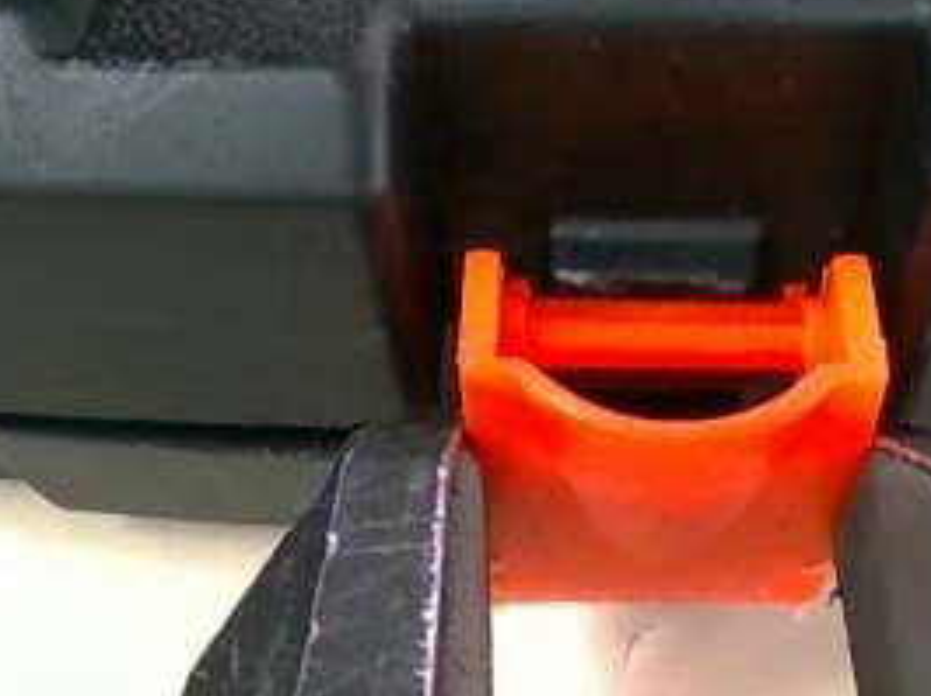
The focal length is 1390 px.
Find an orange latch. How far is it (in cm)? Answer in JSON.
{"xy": [614, 505], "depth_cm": 9.9}
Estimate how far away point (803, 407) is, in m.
0.092
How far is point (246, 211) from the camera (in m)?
0.088
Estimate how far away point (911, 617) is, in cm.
8.6
